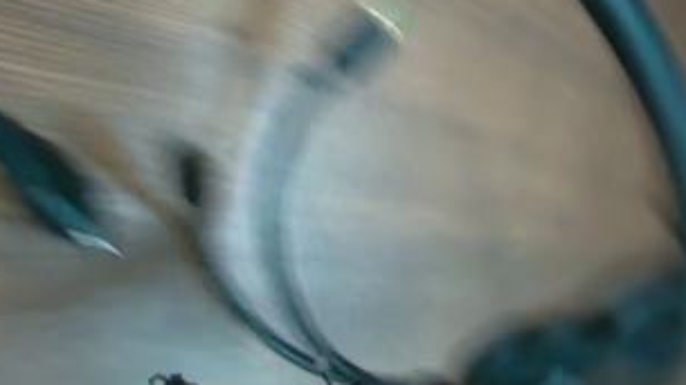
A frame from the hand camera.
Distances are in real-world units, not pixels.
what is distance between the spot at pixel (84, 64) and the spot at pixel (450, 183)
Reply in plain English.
The spot at pixel (450, 183) lies at a distance from the spot at pixel (84, 64) of about 20.8 cm.

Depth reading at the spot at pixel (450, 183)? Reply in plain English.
From where the picture was taken, the spot at pixel (450, 183) is about 36.6 cm away.

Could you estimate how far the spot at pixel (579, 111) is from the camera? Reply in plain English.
Relative to the camera, the spot at pixel (579, 111) sits at a depth of 45.9 cm.

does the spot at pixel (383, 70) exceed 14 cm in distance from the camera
Yes

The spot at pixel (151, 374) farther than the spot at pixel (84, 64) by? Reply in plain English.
The spot at pixel (151, 374) sits deeper in the scene than the spot at pixel (84, 64), by 4.0 cm.

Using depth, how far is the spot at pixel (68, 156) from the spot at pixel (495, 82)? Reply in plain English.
The distance of the spot at pixel (68, 156) from the spot at pixel (495, 82) is about 23.9 cm.

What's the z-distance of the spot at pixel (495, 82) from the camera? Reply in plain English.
The z-distance from the camera to the spot at pixel (495, 82) is 38.0 cm.

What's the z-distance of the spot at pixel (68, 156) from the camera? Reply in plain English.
The z-distance from the camera to the spot at pixel (68, 156) is 20.7 cm.

